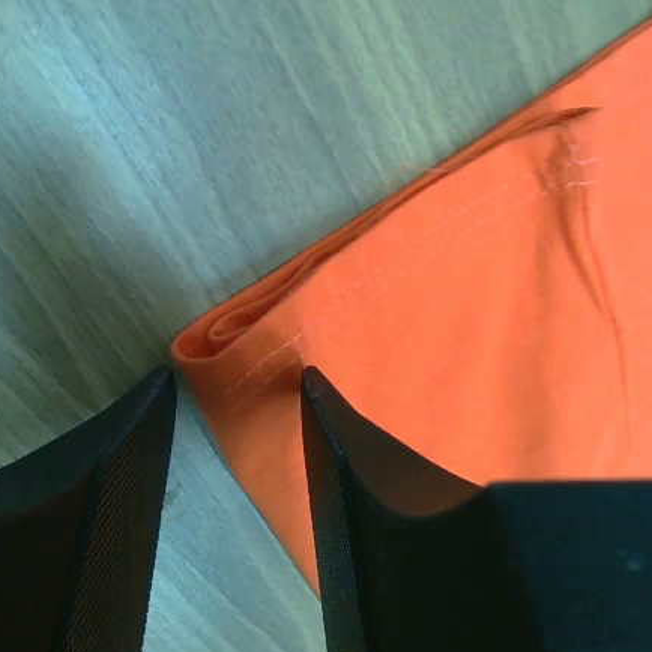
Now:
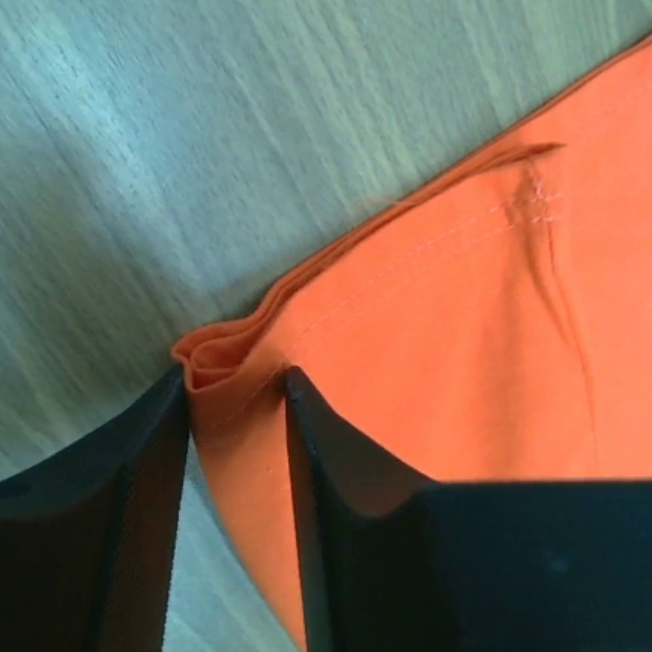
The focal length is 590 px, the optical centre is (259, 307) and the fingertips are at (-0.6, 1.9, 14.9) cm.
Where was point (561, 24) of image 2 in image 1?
out of view
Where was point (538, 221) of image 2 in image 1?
[572, 186]
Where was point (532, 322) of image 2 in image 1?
[565, 289]
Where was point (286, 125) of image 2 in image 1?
[322, 91]
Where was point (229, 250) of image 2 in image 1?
[266, 217]
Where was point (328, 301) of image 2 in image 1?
[363, 268]
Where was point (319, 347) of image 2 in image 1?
[352, 314]
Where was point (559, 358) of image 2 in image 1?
[592, 325]
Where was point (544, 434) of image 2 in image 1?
[577, 403]
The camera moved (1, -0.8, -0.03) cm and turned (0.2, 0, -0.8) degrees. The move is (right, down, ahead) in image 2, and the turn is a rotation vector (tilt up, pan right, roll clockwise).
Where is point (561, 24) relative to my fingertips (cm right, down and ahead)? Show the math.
In image 1: out of view, so can't triangulate
Depth ≈ 17.5 cm
Right of the camera ≈ 9.1 cm
Down from the camera ≈ -8.5 cm
From the fingertips = (right, down, depth) - fingertips = (9.1, -8.5, 17.5) - (-0.6, 1.9, 14.9) = (9.7, -10.4, 2.6) cm
Between the fingers? no
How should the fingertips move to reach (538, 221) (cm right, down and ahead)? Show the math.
In image 1: (572, 186)
Lens distortion: small
Corrected for the turn = (572, 186) rotated by (-0.2, 0, 0.8) degrees = (573, 193)
Shift in x = 573 - 538 = 35 px
Pixels from centre = 573 - 259 = 314 px
Depth = (focal length · move right - pixels from centre · move ahead) / shift = (590 · 1 - 314 · (-0.03)) / 35 = (590 - (-9.42)) / 35 = 599.42 / 35 = 17.1 cm
Right of the camera = (x - centre x) · depth / focal length = (538 - 259) · 17.1 / 590 = 8.1 cm
Down from the camera = (y - centre y) · depth / focal length = (221 - 307) · 17.1 / 590 = -2.5 cm
From the fingertips = (right, down, depth) - fingertips = (8.1, -2.5, 17.1) - (-0.6, 1.9, 14.9) = (8.7, -4.4, 2.2) cm
Between the fingers? no
